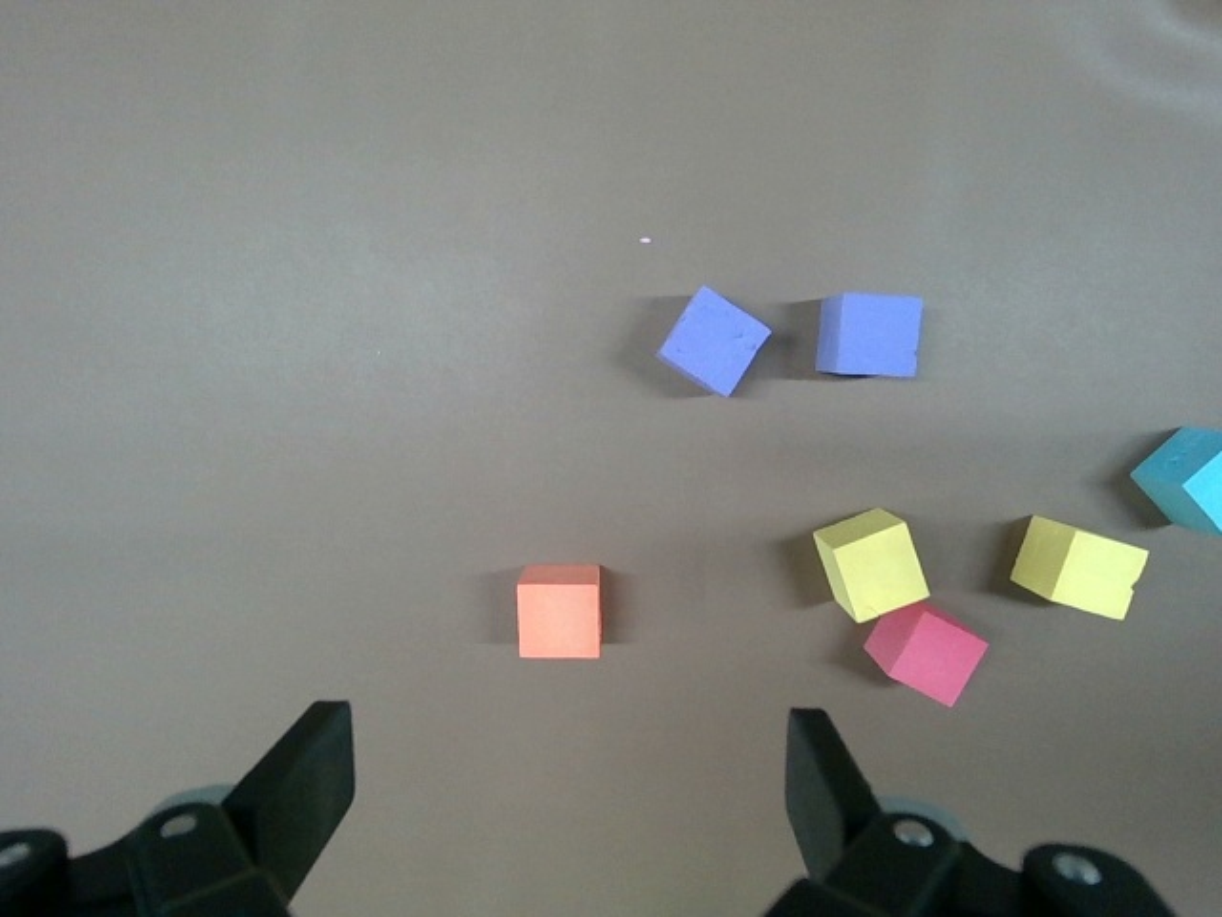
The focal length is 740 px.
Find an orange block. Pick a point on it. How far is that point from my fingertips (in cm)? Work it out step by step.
Where the fingertips would meet: pixel (570, 746), depth: about 16.4 cm
Orange block: pixel (560, 614), depth: about 57.1 cm
Forward = object depth - fingertip depth = 57.1 - 16.4 = 40.7 cm
Right of the fingertips: about -3.3 cm
Down from the fingertips: about 5.1 cm
Straight-line distance = sqrt(forward^2 + right^2 + down^2) = sqrt(40.7^2 + (-3.3)^2 + 5.1^2) = 41.2 cm
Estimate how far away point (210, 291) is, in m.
0.595
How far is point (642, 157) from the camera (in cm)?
58.4
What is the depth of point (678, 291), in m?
0.598
